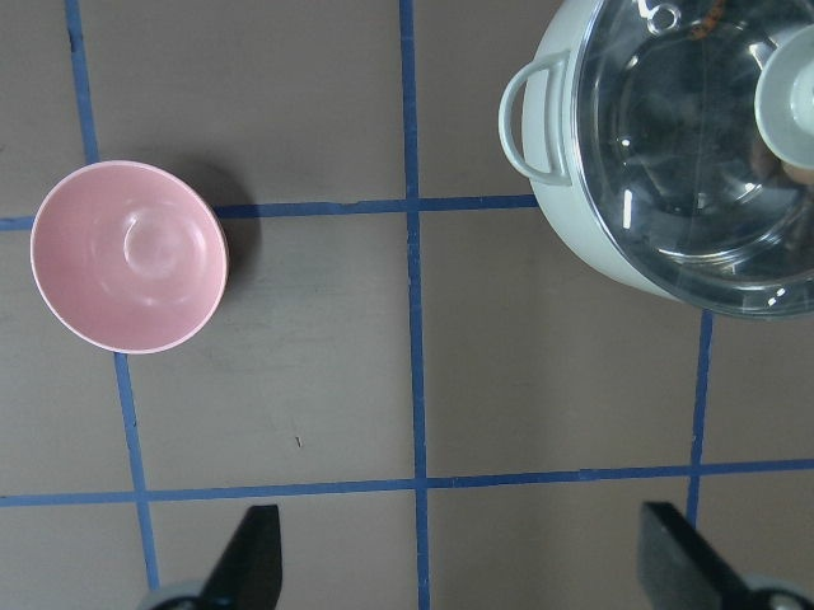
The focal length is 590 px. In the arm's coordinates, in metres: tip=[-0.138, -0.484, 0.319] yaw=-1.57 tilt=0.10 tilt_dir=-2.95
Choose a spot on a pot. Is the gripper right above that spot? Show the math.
Pot: at (566, 228)
Going straight down, the gripper lands at: (418, 299)
Offset right in the image: about 0.096 m
Offset up in the image: about 0.062 m
Image right, in the arm's axes = (cos(yaw), sin(yaw)) = (cos(-1.57), sin(-1.57)) = (0.001, -1.000)
Image up, in the arm's axes = (-sin(yaw), cos(yaw)) = (1.000, 0.001)
Move = offset right * image right + offset up * image up = 0.096 * (0.001, -1.000) + 0.062 * (1.000, 0.001) = (0.062, -0.096) m
Goal = tip + move = (-0.138, -0.484) + (0.062, -0.096) = (-0.076, -0.580) m
Length of the move = sqrt(0.062^2 + (-0.096)^2) = 0.114 m
Lined up (within 0.02 m)? 0.114 >= 0.02, so no
